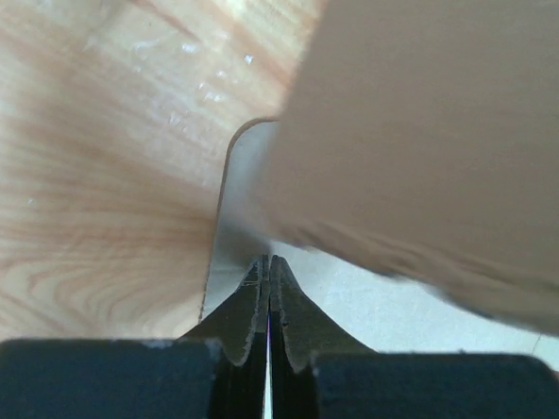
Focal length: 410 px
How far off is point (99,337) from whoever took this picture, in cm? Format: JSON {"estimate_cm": 12.8}
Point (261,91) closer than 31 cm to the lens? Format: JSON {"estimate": true}
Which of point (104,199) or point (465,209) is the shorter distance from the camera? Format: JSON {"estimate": "point (104,199)"}
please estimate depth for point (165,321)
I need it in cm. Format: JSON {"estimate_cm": 14.0}
